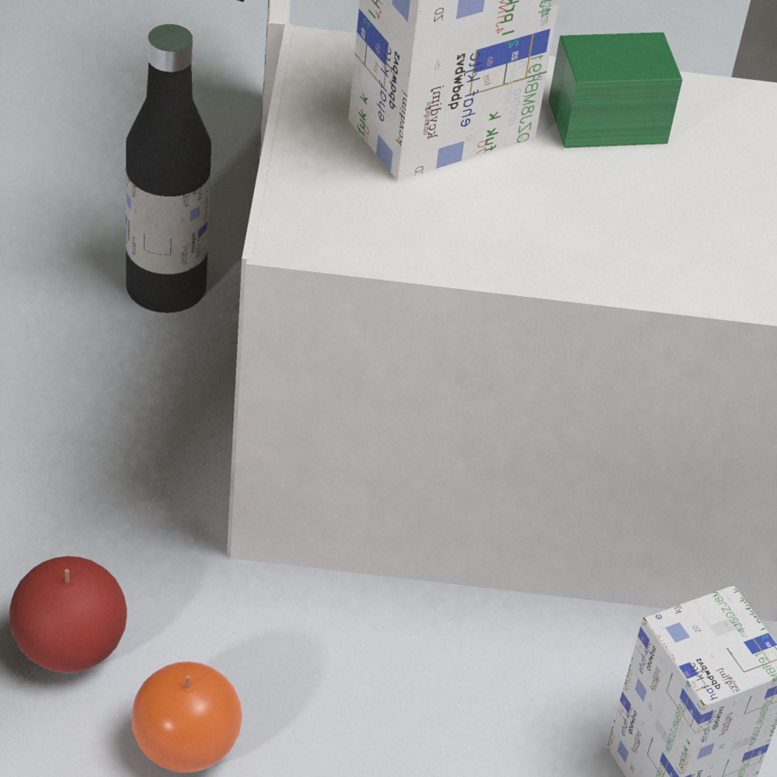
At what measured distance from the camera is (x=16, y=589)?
136.6cm

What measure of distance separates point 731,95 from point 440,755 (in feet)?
1.514

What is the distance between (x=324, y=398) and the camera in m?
1.342

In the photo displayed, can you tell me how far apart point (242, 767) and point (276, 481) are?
18.3 centimetres

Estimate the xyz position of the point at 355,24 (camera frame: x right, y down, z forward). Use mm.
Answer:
(-28, -312, 1872)

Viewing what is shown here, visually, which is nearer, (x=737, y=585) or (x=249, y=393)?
(x=249, y=393)

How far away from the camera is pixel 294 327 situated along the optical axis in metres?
1.299

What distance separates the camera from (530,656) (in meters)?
1.427

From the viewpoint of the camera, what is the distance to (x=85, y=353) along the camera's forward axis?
1.579m

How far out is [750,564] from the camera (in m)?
1.424

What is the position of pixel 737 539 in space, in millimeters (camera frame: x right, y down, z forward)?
(225, 97, 1407)

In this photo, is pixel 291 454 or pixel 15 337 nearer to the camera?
pixel 291 454

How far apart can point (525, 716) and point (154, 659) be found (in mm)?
240

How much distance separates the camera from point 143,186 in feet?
5.018

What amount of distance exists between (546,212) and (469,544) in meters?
0.241

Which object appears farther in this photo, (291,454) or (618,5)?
(618,5)

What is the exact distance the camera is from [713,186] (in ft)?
4.420
